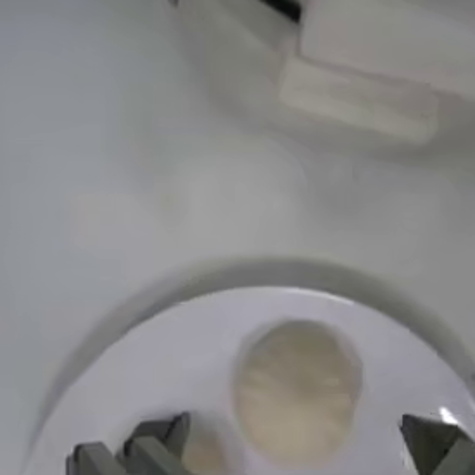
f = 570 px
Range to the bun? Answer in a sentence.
The bun sits 14.7 in from the camera.
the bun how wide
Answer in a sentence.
The span of the bun from edge to edge is 3.3 in.
